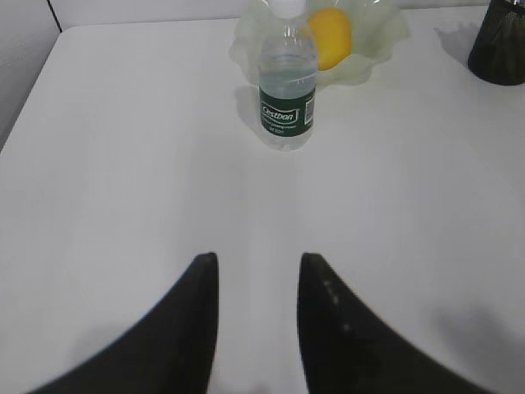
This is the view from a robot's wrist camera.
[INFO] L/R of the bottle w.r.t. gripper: right
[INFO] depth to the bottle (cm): 40
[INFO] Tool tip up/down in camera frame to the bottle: up
